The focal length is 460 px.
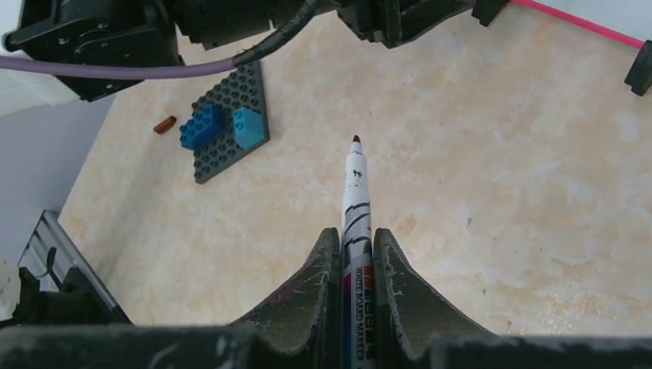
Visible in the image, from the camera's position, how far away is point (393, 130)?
17.16 inches

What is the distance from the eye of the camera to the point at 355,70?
0.490 metres

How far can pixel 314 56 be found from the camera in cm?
54.1

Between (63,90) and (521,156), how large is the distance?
32.6 cm

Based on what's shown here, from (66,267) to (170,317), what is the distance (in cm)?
31.0

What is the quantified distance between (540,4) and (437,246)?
0.686ft

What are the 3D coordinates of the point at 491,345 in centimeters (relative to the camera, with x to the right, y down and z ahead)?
(1.2, 1.2, 3.2)

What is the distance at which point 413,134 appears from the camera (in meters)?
0.419

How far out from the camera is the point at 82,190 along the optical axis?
2.767 feet

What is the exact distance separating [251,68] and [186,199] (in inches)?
7.63

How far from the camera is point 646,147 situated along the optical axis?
0.291 meters

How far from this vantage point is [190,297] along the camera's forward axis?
566 millimetres

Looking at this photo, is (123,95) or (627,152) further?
(123,95)

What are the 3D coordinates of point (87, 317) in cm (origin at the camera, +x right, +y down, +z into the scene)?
(-32.8, 18.4, 67.4)

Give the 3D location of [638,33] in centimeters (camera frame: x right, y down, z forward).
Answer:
(20.9, -10.1, 28.2)

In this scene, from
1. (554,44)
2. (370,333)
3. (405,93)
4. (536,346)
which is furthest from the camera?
(405,93)

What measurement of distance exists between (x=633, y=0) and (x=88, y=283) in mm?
759

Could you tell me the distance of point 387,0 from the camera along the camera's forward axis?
0.302m

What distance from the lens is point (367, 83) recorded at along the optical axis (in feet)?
1.556

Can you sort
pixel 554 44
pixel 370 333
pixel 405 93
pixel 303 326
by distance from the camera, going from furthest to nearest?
pixel 405 93, pixel 554 44, pixel 370 333, pixel 303 326

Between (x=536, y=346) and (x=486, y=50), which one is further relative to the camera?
(x=486, y=50)

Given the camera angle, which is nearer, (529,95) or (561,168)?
(561,168)

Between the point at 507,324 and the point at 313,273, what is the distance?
0.886 feet
